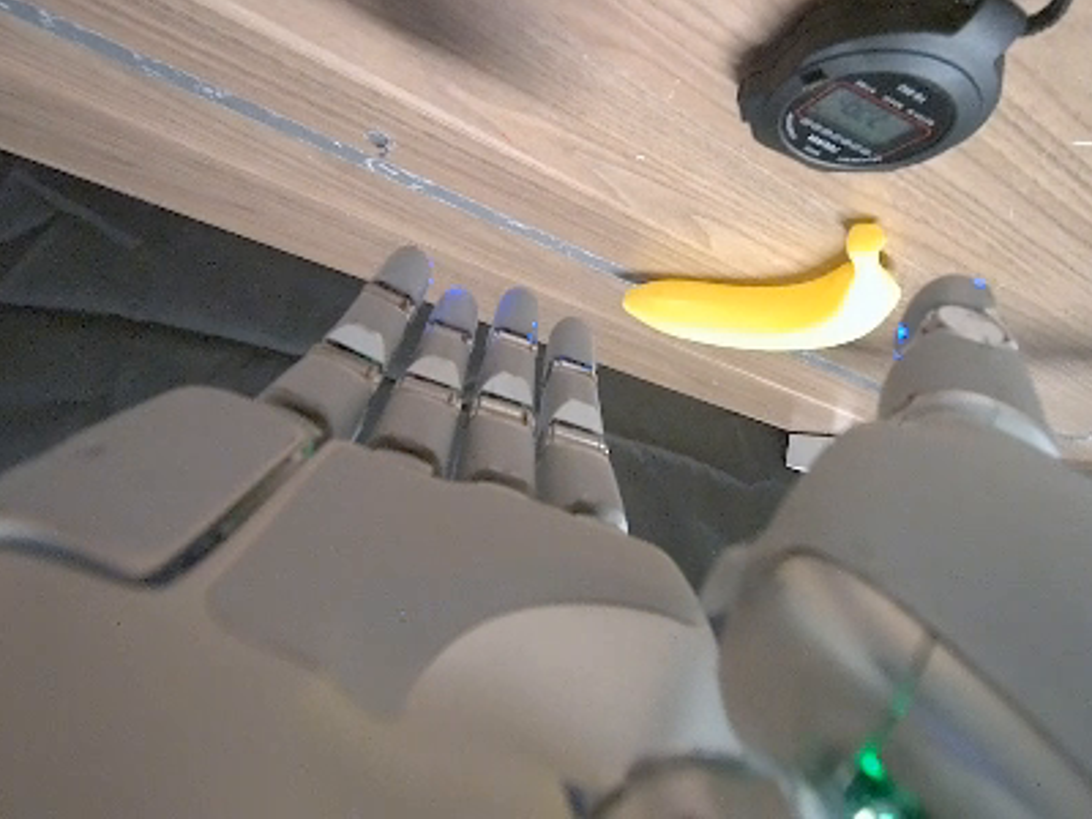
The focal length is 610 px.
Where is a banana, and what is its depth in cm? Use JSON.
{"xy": [820, 312], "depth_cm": 32.0}
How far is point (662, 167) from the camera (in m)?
0.264
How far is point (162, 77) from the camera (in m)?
0.285
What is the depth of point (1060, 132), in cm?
19.2
